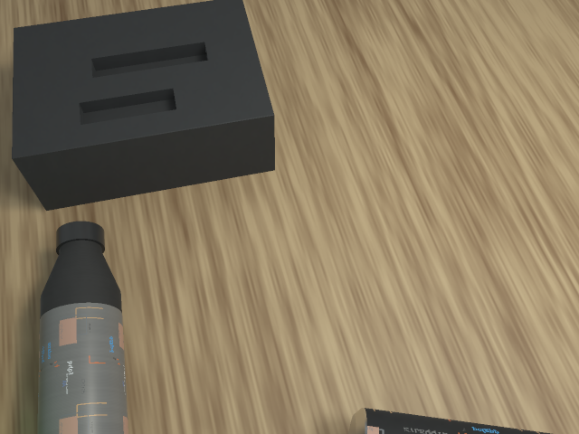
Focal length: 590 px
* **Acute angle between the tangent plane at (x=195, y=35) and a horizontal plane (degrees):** 0
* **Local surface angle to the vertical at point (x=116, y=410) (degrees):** 28
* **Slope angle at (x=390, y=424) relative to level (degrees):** 42
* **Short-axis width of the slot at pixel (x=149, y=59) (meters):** 0.018
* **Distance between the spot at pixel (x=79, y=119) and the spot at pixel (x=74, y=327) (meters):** 0.138
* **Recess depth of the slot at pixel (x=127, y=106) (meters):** 0.010
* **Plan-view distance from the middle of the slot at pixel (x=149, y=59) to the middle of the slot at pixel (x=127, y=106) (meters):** 0.044
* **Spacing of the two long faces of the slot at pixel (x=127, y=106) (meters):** 0.019
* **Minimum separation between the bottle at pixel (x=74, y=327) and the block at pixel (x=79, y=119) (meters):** 0.038
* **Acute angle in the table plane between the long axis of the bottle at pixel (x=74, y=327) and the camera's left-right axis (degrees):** 79
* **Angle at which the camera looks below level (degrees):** 60
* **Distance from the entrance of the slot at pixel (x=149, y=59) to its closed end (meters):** 0.012
